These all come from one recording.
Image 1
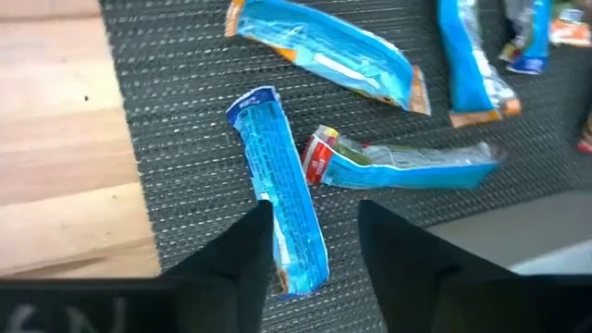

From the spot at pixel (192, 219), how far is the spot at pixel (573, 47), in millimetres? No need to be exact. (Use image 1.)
319
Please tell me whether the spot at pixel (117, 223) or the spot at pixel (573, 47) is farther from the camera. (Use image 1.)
spot at pixel (573, 47)
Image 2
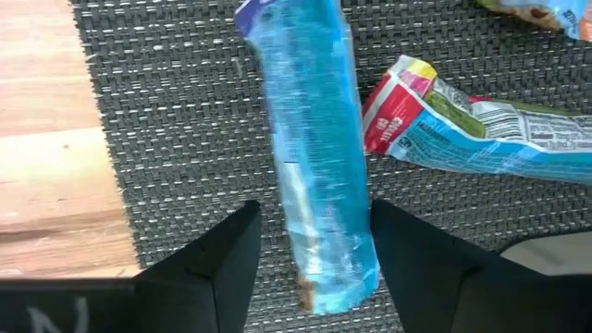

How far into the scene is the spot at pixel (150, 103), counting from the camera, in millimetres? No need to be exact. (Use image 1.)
172
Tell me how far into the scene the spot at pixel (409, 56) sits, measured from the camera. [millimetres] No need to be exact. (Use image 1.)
207
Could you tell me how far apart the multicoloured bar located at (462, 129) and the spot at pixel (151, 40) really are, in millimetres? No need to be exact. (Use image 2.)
107
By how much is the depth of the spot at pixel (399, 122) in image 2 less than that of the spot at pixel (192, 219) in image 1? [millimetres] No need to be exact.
81
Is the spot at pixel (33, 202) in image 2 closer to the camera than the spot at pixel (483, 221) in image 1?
Yes.
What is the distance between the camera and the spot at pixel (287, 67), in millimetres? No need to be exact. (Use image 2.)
87
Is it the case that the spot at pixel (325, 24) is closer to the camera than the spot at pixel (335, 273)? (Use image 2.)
Yes.
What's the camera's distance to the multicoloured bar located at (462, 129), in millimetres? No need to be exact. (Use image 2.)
90
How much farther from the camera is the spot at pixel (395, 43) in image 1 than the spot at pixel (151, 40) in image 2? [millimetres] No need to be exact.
99
